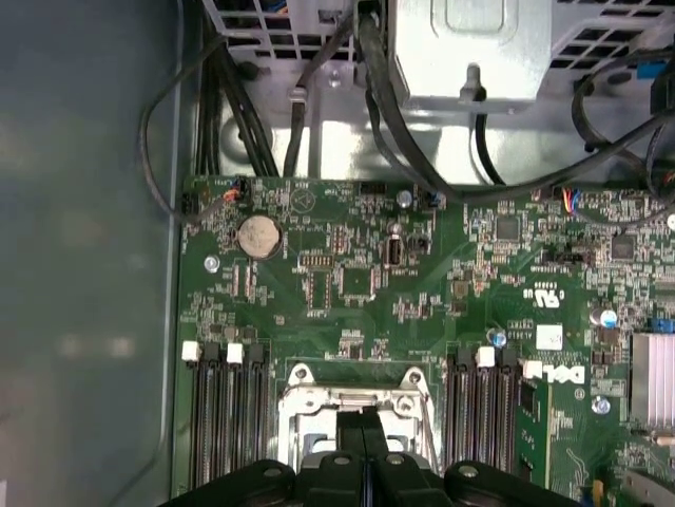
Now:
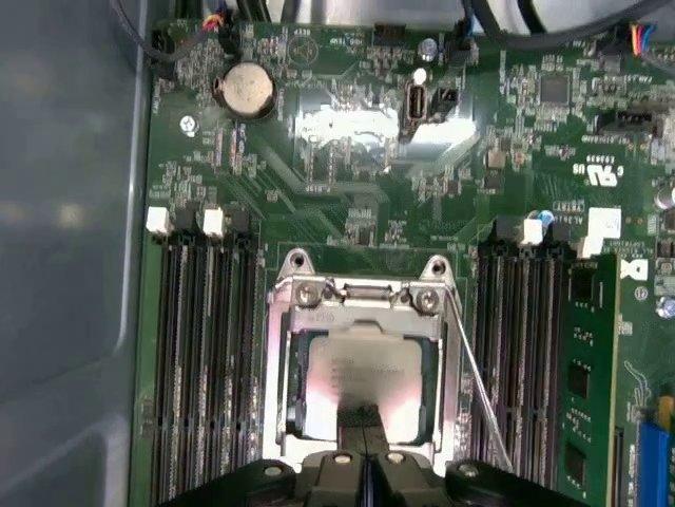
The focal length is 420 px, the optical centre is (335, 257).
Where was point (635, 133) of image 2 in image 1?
[573, 264]
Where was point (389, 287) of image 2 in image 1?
[375, 395]
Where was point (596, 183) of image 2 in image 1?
[542, 305]
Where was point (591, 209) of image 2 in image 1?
[538, 326]
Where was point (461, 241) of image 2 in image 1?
[433, 354]
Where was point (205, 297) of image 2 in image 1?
[227, 404]
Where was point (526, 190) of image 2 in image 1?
[486, 312]
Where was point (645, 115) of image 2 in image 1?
[579, 256]
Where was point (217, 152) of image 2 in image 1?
[235, 285]
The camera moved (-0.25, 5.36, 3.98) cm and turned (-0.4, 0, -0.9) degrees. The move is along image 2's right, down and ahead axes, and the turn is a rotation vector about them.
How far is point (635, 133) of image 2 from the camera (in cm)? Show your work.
In image 1: (573, 264)
Lens distortion: small
With the camera's turn undone = (573, 264) rotated by (0.4, 0, 0.9) degrees = (573, 265)
Shift in y = 265 - 133 = 132 px
Pixels from centre = 265 - 257 = 8 px
Depth = (focal length * move down - pixels from centre * move ahead) / shift = (420 * 5.36 - 8 * 3.98) / 132 = (2251.2 - 31.84) / 132 = 2219.36 / 132 = 16.8 cm
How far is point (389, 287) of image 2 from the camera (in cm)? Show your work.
In image 1: (375, 395)
Lens distortion: small
With the camera's turn undone = (375, 395) rotated by (0.4, 0, 0.9) degrees = (373, 392)
Shift in y = 392 - 287 = 105 px
Pixels from centre = 392 - 257 = 135 px
Depth = (focal length * move down - pixels from centre * move ahead) / shift = (420 * 5.36 - 135 * 3.98) / 105 = (2251.2 - 537.3) / 105 = 1713.9 / 105 = 16.3 cm
